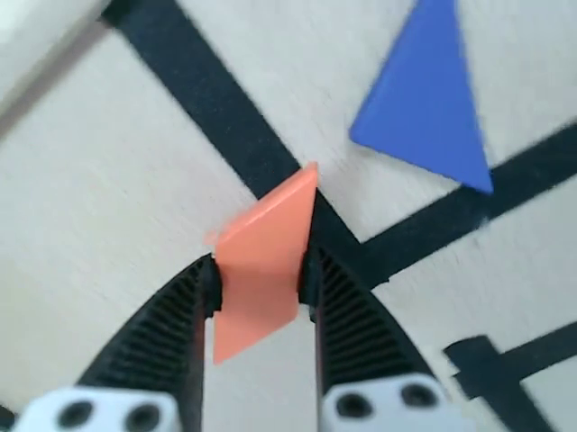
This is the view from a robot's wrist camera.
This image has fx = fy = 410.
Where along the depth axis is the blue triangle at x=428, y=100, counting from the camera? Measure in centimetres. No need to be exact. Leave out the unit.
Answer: 11
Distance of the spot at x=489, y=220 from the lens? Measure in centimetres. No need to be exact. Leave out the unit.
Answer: 14
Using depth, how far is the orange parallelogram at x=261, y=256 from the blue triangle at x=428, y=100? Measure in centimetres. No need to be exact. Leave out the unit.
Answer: 7
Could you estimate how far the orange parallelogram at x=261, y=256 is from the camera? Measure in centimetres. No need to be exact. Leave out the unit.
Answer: 13
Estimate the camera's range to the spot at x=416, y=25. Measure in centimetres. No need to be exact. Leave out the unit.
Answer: 10
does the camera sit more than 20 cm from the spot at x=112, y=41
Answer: no
